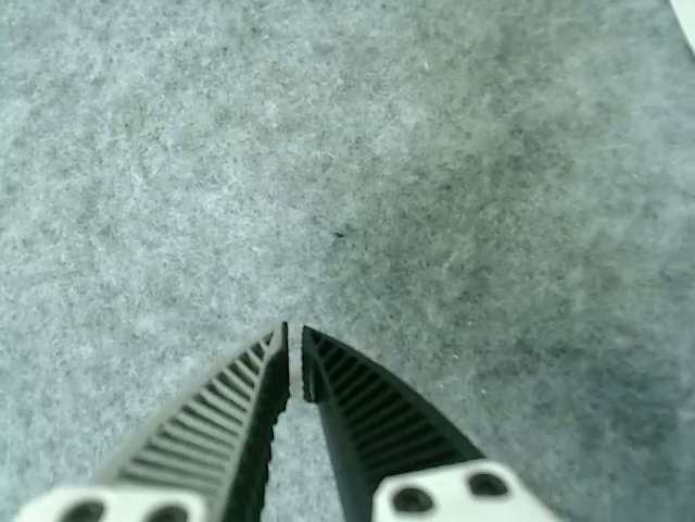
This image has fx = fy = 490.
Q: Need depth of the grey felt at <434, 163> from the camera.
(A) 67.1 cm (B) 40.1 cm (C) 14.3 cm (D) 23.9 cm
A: C
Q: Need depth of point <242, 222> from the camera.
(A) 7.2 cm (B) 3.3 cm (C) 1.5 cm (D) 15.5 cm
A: D
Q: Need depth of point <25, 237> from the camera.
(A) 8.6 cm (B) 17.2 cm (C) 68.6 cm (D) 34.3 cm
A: B
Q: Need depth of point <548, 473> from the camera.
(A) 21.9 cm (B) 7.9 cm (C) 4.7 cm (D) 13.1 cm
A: D
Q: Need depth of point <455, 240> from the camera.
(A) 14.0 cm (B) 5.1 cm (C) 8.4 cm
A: A
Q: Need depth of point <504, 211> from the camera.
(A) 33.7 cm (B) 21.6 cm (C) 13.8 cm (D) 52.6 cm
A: C
